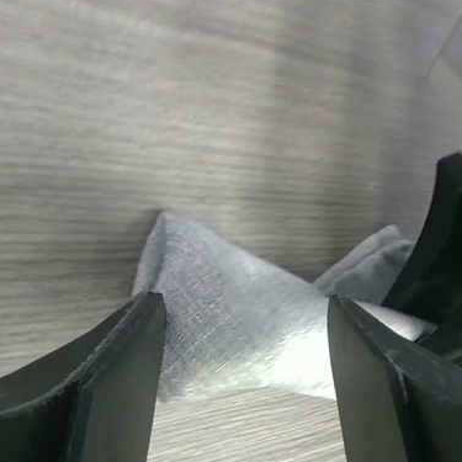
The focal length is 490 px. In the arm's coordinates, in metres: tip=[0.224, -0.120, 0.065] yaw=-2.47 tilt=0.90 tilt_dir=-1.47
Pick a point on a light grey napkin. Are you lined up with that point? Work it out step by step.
Light grey napkin: at (245, 320)
Going straight down, the gripper lands at: (192, 283)
Gap right in the picture ≈ 0.017 m
Gap up in the picture ≈ -0.014 m
Picture right, in the arm's axes = (cos(yaw), sin(yaw)) = (cos(-2.47), sin(-2.47)) = (-0.783, -0.622)
Picture up, in the arm's axes = (-sin(yaw), cos(yaw)) = (0.622, -0.783)
Move = gap right · picture right + gap up · picture up = 0.017 · (-0.783, -0.622) + (-0.014) · (0.622, -0.783) = (-0.022, 0.000) m
Goal = tip + move = (0.224, -0.120) + (-0.022, 0.000) = (0.202, -0.120) m
Distance to move = √((-0.022)² + 0.000²) = 0.022 m
Lined up (within 0.02 m)? 0.022 ≥ 0.02, so no
